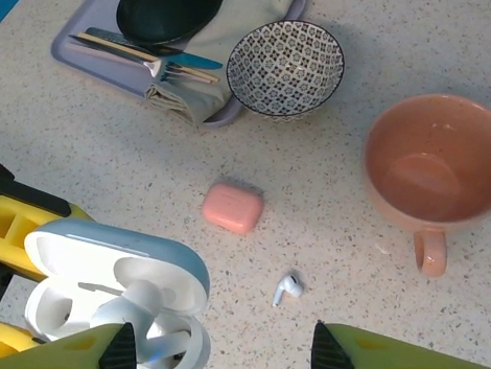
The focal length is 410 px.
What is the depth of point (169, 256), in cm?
11.7
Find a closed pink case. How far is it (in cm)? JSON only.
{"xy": [232, 206], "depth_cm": 41.2}
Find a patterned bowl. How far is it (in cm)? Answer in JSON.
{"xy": [285, 67], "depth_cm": 46.2}
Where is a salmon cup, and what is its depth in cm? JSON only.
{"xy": [440, 161], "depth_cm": 38.9}
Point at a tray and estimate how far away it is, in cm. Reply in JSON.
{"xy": [90, 60], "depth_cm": 55.6}
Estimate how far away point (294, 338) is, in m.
0.371
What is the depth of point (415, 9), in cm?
47.2
